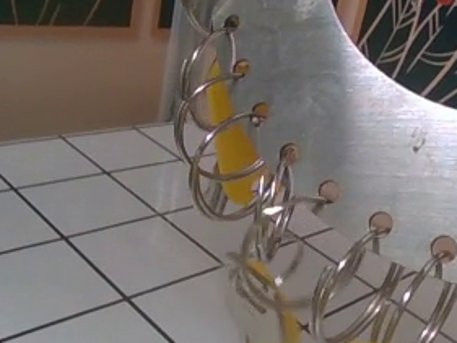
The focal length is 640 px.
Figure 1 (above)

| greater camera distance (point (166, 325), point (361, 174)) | point (166, 325) |
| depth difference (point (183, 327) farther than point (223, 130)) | 0.368 m |
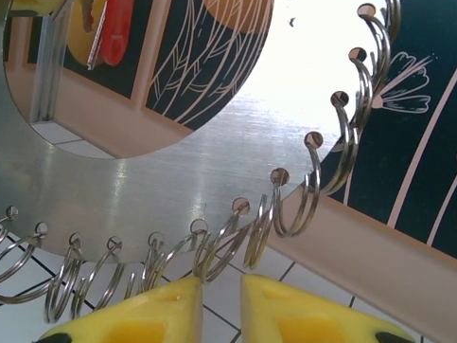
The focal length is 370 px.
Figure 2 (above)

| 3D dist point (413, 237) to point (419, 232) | 0.012 m |
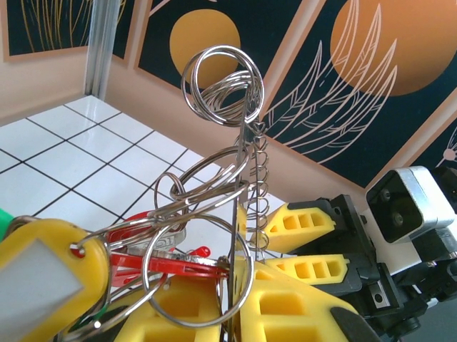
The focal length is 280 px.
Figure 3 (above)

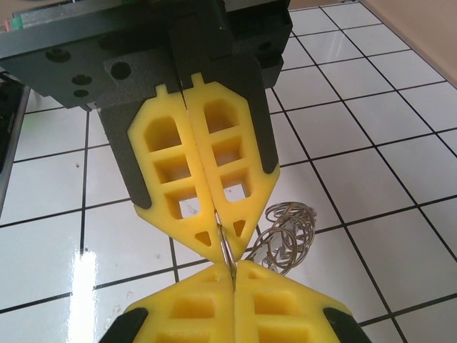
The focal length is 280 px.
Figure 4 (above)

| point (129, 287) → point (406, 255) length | 0.303 m |
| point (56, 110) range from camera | 0.447 m |
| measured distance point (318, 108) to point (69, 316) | 0.422 m |
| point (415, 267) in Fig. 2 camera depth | 0.568 m |
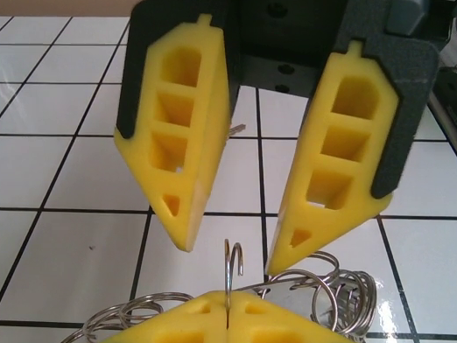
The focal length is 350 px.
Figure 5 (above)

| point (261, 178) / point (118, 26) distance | 0.383 m |
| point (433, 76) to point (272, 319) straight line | 0.070 m |
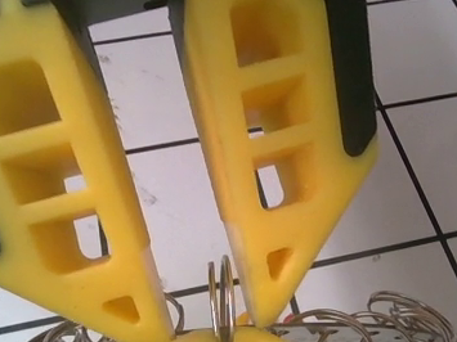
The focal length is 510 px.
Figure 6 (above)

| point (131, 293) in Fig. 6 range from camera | 0.084 m |
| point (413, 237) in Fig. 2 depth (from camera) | 0.561 m |
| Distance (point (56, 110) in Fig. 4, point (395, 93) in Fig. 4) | 0.553 m |
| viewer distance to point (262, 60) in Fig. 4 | 0.130 m |
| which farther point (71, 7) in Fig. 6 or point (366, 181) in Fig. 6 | point (366, 181) in Fig. 6 |
